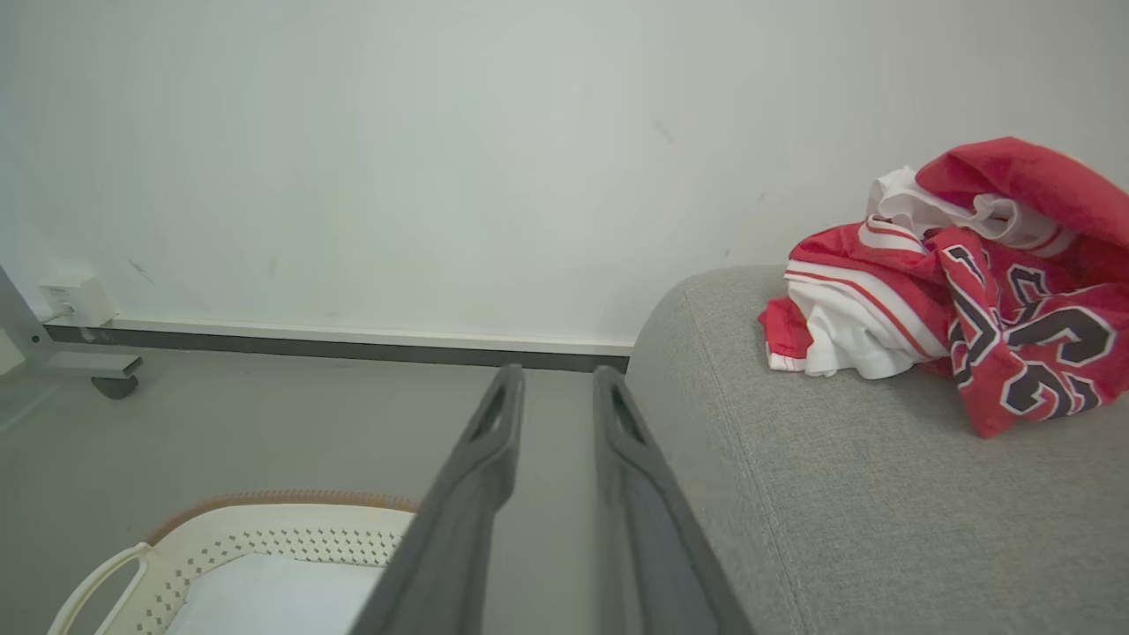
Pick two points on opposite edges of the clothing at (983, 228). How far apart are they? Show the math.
Actual span ≈ 13.8 cm
Endpoints: (938, 370), (1012, 138)
Apparent span = √((1012 − 938)² + (370 − 138)²) = 244 px
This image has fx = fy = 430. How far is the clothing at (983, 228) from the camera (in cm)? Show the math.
Distance from the camera = focal length × actual span ÷ apparent span = 430 × 13.8 ÷ 244 = 24.3 cm
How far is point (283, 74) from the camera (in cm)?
56.0
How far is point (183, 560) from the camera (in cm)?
40.2
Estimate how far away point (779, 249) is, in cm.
66.7
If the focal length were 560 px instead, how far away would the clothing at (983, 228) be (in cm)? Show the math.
Distance from the camera = focal length × actual span ÷ apparent span = 560 × 13.8 ÷ 244 = 31.7 cm
